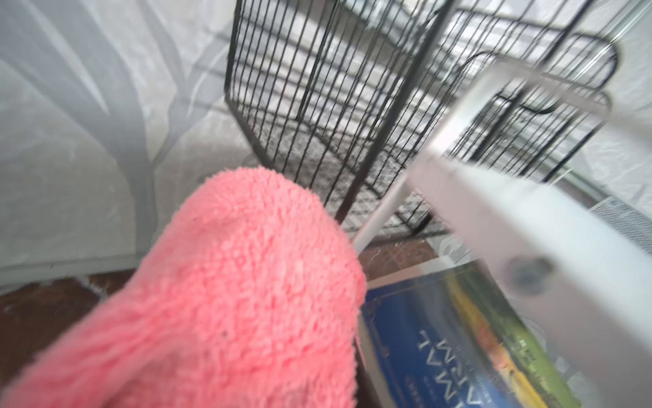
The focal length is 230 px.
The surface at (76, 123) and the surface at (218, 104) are 12.5 cm apart.
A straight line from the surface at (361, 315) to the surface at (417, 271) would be 9.0 cm long.
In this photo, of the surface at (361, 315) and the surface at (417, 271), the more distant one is the surface at (417, 271).
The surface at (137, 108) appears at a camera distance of 22.8 cm.
